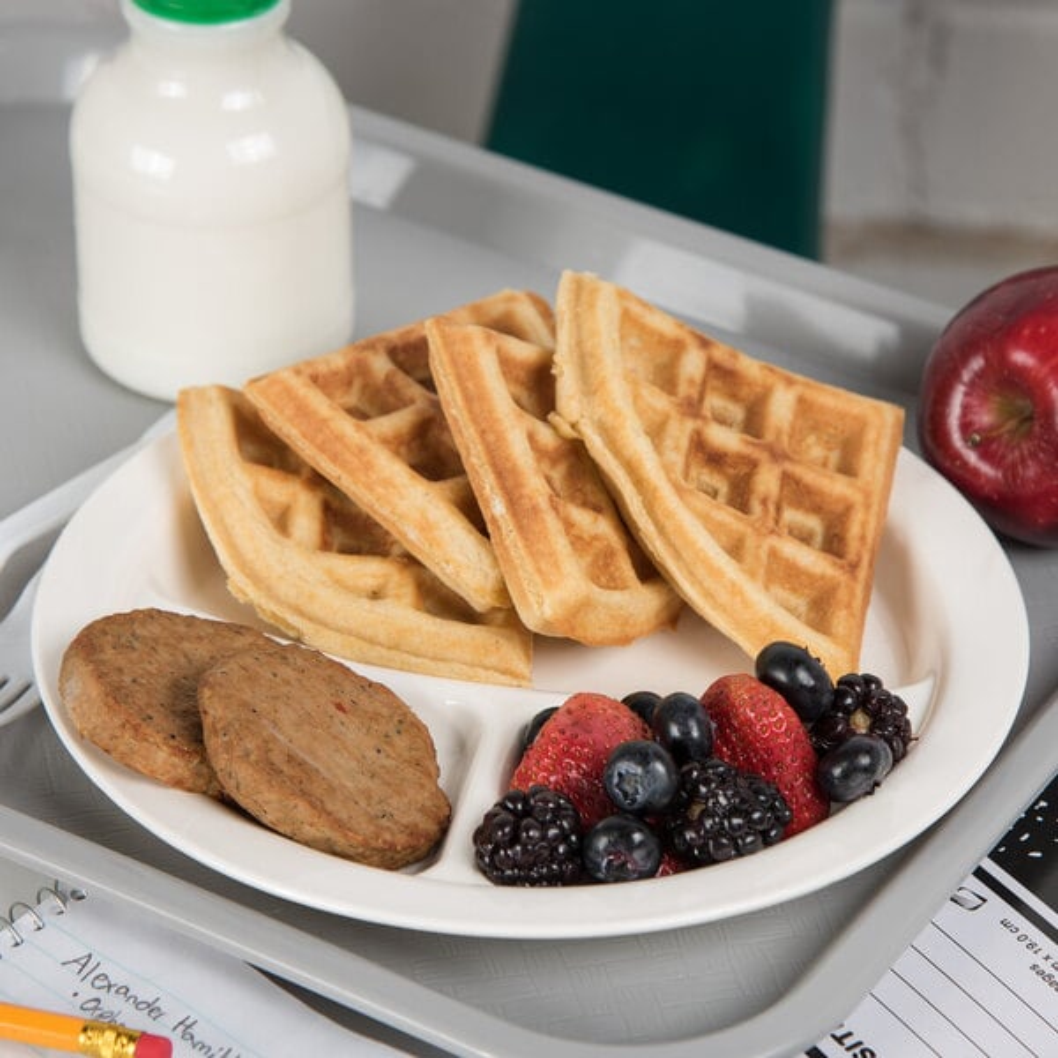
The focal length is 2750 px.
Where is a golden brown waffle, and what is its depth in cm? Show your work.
Position in the image: (732, 471)
Opposite edges: (559, 284), (866, 612)
Size in pixels = √((866 - 559)² + (612 - 284)²) = 449 px
True size ≈ 12.5 cm
Distance = focal length × true size / size in pixels = 2750 × 12.5 / 449 = 76.6 cm
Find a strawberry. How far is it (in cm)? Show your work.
Position in the image: (766, 743)
Opposite edges: (720, 678), (822, 819)
Size in pixels = √((822 - 720)² + (819 - 678)²) = 174 px
True size ≈ 4.2 cm
Distance = focal length × true size / size in pixels = 2750 × 4.2 / 174 = 66.4 cm
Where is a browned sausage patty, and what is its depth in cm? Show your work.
Position in the image: (323, 755)
Opposite edges: (208, 672), (439, 838)
Size in pixels = √((439 - 208)² + (838 - 672)²) = 284 px
True size ≈ 6.7 cm
Distance = focal length × true size / size in pixels = 2750 × 6.7 / 284 = 64.9 cm
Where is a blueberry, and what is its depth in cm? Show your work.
Position in the image: (796, 678)
Opposite edges: (764, 648), (827, 707)
Size in pixels = √((827 - 764)² + (707 - 648)²) = 86 px
True size ≈ 2.2 cm
Distance = focal length × true size / size in pixels = 2750 × 2.2 / 86 = 70.3 cm
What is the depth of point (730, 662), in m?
0.741
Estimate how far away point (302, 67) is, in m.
0.804
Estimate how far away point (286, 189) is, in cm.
80.1
